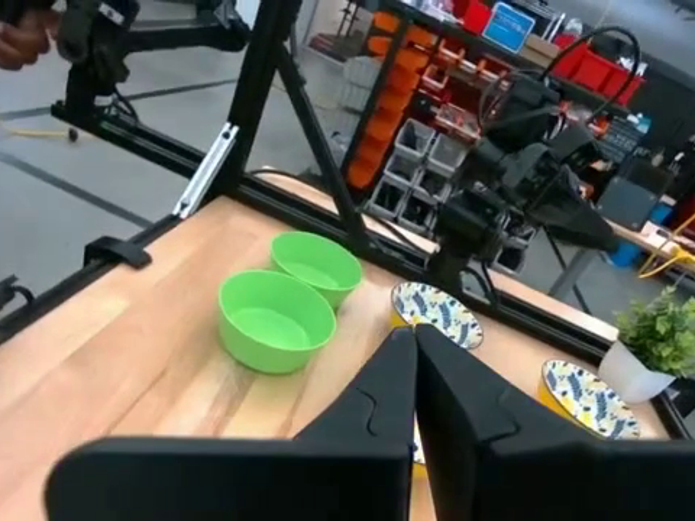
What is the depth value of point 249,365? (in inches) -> 17.4 in.
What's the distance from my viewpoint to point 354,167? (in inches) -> 108.8 in.
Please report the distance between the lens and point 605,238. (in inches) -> 18.7 in.
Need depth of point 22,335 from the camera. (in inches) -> 15.2 in.
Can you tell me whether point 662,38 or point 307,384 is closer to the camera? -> Point 307,384.
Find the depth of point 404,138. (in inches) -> 94.6 in.
